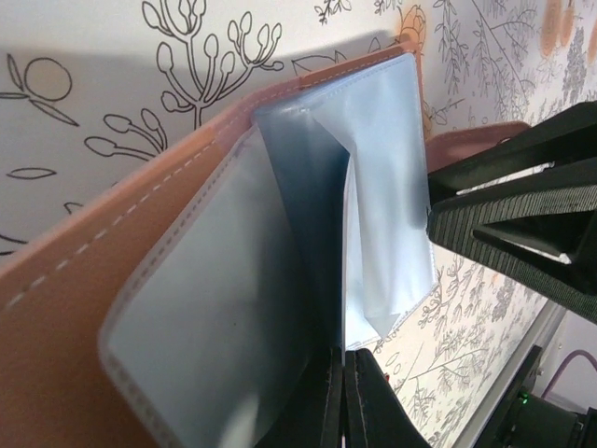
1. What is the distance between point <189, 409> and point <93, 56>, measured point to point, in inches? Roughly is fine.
That's roughly 3 in.
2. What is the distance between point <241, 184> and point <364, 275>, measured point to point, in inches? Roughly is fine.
That's roughly 2 in.
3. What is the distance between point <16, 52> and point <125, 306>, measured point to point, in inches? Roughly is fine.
That's roughly 2 in.
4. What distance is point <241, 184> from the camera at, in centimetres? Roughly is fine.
10 cm or so.
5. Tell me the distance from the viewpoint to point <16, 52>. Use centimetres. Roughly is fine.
Depth: 7 cm.
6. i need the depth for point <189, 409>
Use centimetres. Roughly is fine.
9 cm or so.
